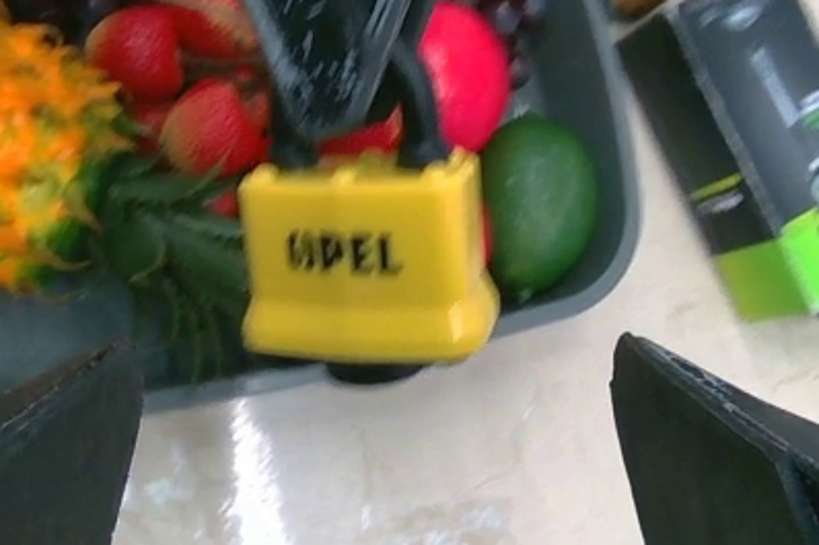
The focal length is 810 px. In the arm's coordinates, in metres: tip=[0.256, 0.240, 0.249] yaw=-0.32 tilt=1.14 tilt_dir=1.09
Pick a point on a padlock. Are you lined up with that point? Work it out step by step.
Padlock: at (363, 245)
Where the gripper would land if lowered straight down: (372, 355)
Offset right in the picture: about -0.003 m
Offset up in the picture: about 0.019 m
Picture right, in the arm's axes = (cos(yaw), sin(yaw)) = (cos(-0.32), sin(-0.32)) = (0.949, -0.315)
Picture up, in the arm's axes = (-sin(yaw), cos(yaw)) = (0.315, 0.949)
Move = offset right * picture right + offset up * picture up = -0.003 * (0.949, -0.315) + 0.019 * (0.315, 0.949) = (0.003, 0.019) m
New position = tip + move = (0.256, 0.240) + (0.003, 0.019) = (0.259, 0.259) m
Length of the move = sqrt(0.003^2 + 0.019^2) = 0.019 m
Lined up (within 0.02 m)? 0.019 < 0.02, so yes
